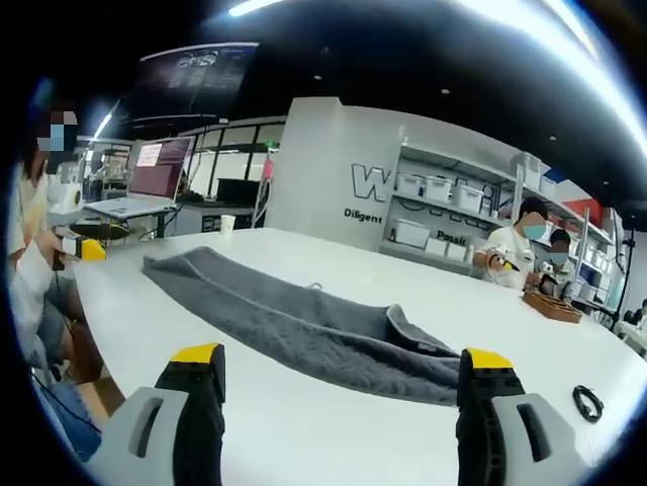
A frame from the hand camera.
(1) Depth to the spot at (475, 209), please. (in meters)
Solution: ~1.924 m
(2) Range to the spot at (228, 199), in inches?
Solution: ~139.3 in
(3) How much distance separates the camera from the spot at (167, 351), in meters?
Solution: ~0.188 m
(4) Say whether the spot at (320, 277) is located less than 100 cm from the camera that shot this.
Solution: Yes
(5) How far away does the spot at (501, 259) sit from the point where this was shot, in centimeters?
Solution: ~103.6 cm
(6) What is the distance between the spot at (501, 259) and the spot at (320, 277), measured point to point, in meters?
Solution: ~1.157 m
